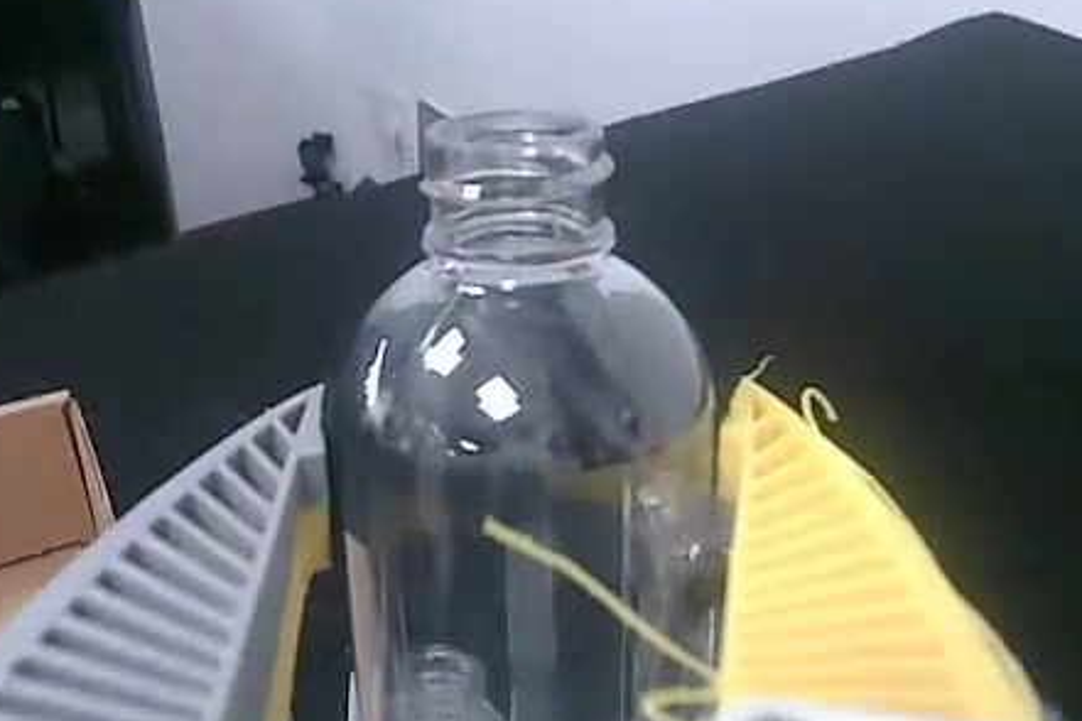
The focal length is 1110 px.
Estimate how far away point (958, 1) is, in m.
0.730
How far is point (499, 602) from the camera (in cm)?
11.3
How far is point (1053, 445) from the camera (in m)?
0.391
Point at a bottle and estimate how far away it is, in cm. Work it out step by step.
Pixel: (521, 386)
Endpoints: (332, 470), (712, 470)
Size in the image = 712 - 332 = 380 px
Physical size: about 4.1 cm
Distance = focal length * physical size / size in the image = 1110 * 4.1 / 380 = 12.0 cm
